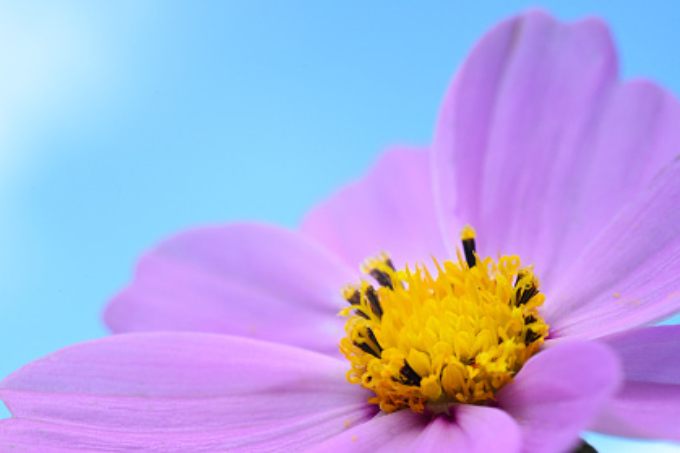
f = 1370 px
Any idea how wide the curved petal at (547,138) is? 0.019 m
What's the physical length of the yellow disc floret at (442,330)? 0.015 m
For this image, determine the depth of the curved petal at (547,138). 0.111 m
Need depth of the yellow disc floret at (442,330) from the camera. 0.096 m
